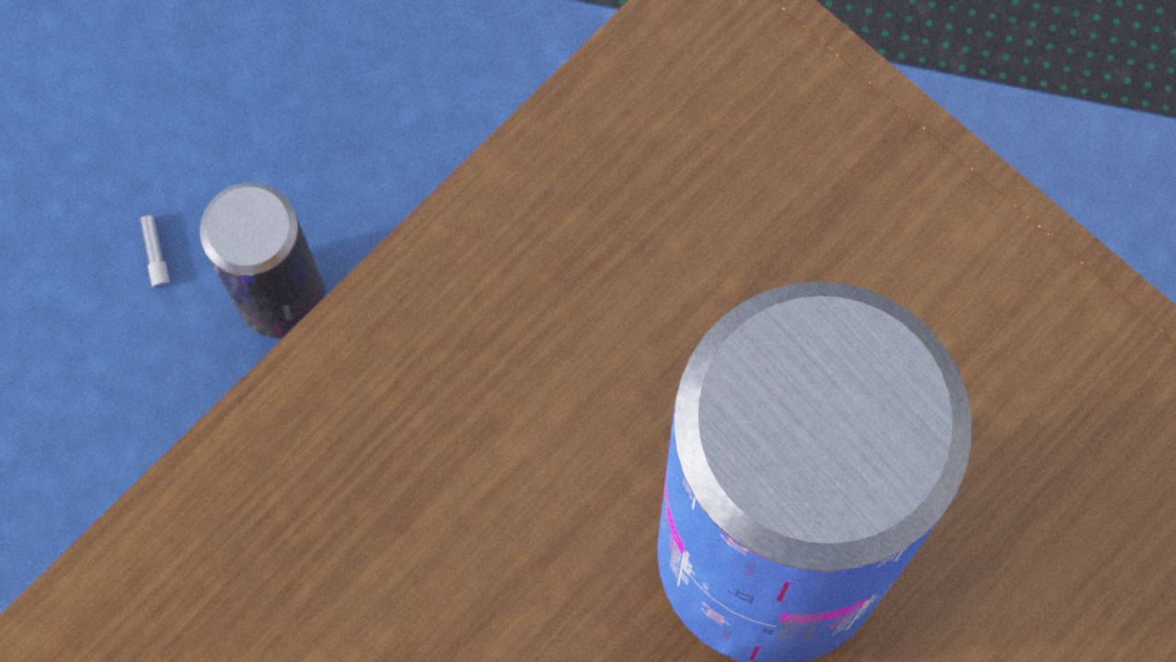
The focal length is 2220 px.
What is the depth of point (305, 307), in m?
1.29
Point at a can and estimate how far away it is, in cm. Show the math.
Pixel: (806, 468)
Edge pixels: (668, 457), (956, 492)
Span in pixels = sqrt((956 - 668)^2 + (492 - 457)^2) = 290 px
Real span: about 5.2 cm
Distance from the camera = focal length * real span / span in pixels = 2220 * 5.2 / 290 = 39.8 cm
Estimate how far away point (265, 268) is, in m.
1.20
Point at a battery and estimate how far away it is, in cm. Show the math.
Pixel: (154, 252)
Edge pixels: (147, 215), (161, 287)
Span in pixels = sqrt((161 - 147)^2 + (287 - 215)^2) = 73 px
Real span: about 4.6 cm
Distance from the camera = focal length * real span / span in pixels = 2220 * 4.6 / 73 = 139.9 cm
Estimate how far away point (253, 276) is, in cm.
120.8
